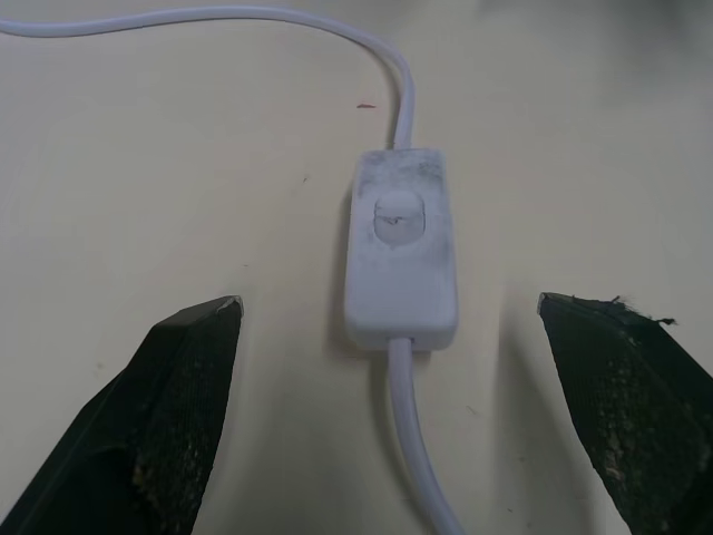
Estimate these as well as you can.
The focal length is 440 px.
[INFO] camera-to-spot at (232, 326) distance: 10.0 cm.
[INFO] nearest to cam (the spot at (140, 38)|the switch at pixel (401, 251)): The switch at pixel (401, 251).
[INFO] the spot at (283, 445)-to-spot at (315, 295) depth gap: 2.2 cm.
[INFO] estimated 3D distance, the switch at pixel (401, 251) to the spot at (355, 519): 5.8 cm.
